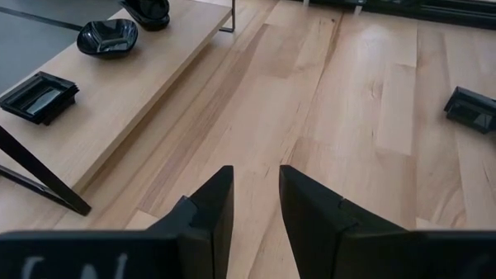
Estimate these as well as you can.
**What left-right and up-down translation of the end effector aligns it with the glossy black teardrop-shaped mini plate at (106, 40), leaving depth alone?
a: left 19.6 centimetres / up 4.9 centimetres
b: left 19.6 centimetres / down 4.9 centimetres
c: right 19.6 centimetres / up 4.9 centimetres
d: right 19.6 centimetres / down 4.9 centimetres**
a: left 19.6 centimetres / up 4.9 centimetres

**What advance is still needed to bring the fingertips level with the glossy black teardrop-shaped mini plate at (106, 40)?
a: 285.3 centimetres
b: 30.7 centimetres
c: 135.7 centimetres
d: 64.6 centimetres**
b: 30.7 centimetres

